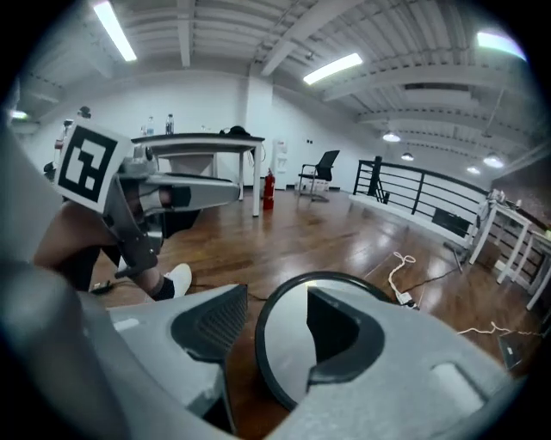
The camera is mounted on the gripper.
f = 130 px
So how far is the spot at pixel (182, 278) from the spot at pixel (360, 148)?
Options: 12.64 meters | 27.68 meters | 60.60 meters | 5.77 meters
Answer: 5.77 meters
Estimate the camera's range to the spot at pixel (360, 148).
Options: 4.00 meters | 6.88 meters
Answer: 4.00 meters
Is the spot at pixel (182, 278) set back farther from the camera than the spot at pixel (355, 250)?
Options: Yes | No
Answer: No
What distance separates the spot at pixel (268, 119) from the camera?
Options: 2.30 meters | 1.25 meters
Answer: 2.30 meters
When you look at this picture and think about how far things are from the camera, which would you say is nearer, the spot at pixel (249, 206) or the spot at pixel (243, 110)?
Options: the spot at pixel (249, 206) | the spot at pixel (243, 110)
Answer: the spot at pixel (249, 206)
